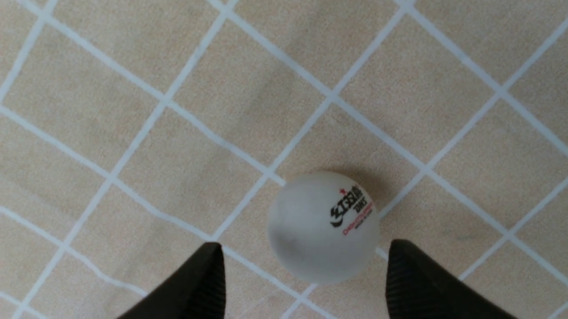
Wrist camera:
Tell me: the white table tennis ball at (321, 225) or the spot at (475, 102), which is nearer the camera?
Looks like the white table tennis ball at (321, 225).
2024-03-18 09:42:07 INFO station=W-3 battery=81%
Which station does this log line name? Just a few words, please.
Station W-3
Quick one: how much further out is the spot at (496, 226) than the spot at (275, 25)?
Looks like 1.2 inches.
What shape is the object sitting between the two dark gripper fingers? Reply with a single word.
Round
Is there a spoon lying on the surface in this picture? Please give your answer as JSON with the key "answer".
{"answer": "no"}
what depth is the spot at (393, 111) at
Approximately 6.2 inches.
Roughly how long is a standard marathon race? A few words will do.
About 42 kilometres
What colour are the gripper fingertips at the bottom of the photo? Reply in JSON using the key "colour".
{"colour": "black"}
Q: distance between the white table tennis ball at (321, 225) and the spot at (275, 25)?
It comes to 2.9 inches.
